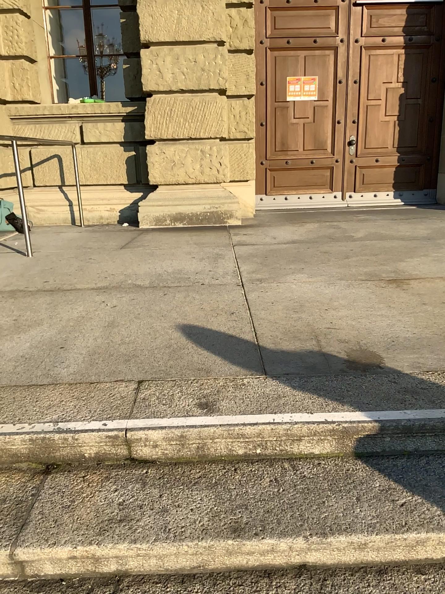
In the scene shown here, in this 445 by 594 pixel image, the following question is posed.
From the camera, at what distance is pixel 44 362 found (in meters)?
2.06

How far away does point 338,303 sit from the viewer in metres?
2.73

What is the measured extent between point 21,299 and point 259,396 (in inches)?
74.3

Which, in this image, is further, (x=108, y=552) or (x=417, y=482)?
(x=417, y=482)

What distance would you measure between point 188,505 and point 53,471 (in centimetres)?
48

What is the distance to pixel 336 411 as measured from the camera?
1596 millimetres

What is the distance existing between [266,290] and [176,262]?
1021 mm

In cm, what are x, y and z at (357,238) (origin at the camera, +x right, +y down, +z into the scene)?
(122, -46, 443)

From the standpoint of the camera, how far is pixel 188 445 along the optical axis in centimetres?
157

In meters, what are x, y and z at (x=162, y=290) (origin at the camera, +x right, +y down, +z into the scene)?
(-0.37, 0.00, 3.09)

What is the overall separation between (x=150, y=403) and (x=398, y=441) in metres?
0.83

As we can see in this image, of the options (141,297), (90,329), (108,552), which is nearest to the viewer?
(108,552)

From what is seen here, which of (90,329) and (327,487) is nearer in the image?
(327,487)

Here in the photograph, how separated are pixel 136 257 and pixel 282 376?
2.40 m

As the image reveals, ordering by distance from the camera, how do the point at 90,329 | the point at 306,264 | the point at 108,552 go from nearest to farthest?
the point at 108,552 → the point at 90,329 → the point at 306,264

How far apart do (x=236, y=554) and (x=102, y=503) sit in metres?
0.41

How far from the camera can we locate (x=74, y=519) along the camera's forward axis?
1.35 metres

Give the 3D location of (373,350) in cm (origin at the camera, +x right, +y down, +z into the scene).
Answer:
(64, 25, 209)

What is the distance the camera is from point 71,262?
155 inches

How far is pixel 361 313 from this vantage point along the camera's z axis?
2559 mm

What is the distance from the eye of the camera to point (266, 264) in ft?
12.1

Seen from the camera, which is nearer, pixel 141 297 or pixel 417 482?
pixel 417 482

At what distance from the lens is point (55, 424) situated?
62.2 inches
